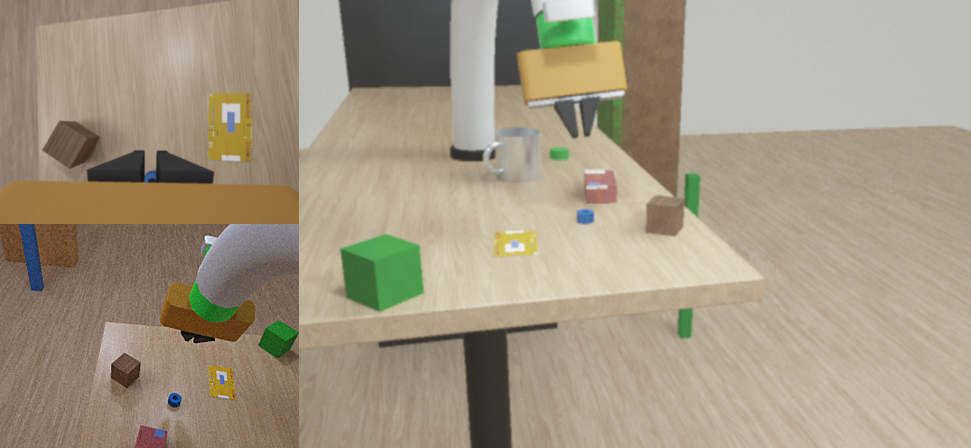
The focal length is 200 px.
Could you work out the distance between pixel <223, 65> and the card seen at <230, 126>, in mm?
About 80 millimetres, straight-line.
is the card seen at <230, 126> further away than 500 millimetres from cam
no
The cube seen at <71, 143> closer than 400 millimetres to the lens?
yes
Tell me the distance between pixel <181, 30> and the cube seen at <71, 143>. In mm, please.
204 millimetres or so.
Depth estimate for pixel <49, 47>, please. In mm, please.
Roughly 294 millimetres.
